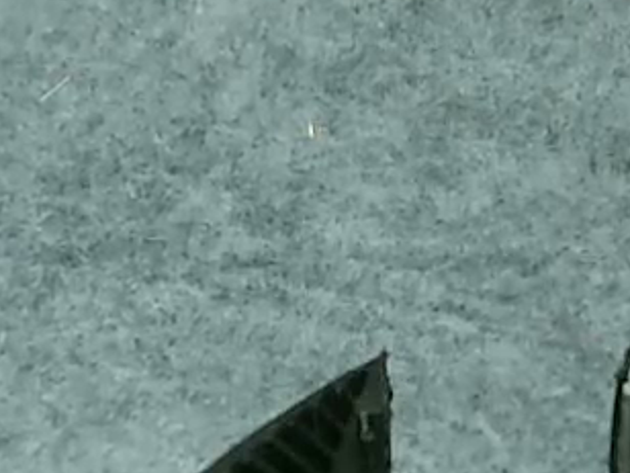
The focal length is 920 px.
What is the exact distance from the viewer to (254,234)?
6.15 inches

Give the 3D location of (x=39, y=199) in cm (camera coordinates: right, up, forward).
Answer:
(-4.5, 0.6, 16.1)

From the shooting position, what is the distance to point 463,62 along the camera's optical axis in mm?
156

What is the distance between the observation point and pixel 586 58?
0.505 ft

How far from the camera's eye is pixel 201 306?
156mm

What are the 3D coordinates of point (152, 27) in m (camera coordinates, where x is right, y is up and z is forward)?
(-0.027, 0.035, 0.162)

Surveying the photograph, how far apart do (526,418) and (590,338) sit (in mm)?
17

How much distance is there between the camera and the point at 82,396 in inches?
6.16

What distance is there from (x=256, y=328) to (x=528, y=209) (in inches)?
1.94

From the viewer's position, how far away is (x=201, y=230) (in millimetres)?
157

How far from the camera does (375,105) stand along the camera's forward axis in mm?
157

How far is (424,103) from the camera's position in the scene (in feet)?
0.51

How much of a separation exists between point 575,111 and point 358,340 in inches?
2.10

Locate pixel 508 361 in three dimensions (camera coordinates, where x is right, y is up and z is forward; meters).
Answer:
(0.032, -0.021, 0.150)

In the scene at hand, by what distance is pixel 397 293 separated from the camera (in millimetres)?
153

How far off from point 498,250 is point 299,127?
0.04m

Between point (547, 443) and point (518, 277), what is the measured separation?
0.03m
